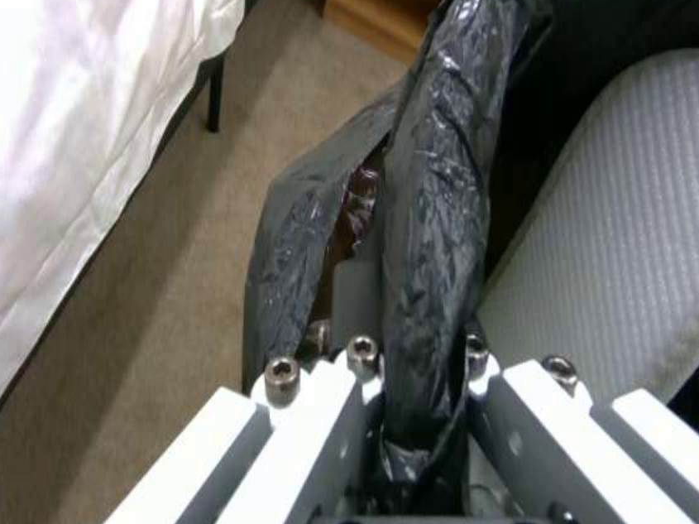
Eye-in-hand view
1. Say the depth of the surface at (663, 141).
That's 0.174 metres.
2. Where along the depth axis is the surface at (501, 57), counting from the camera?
0.111 metres.
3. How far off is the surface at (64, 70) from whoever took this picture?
It's 0.228 metres away.
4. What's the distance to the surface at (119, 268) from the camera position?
0.674 metres.
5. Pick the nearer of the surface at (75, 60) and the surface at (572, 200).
That would be the surface at (572, 200).
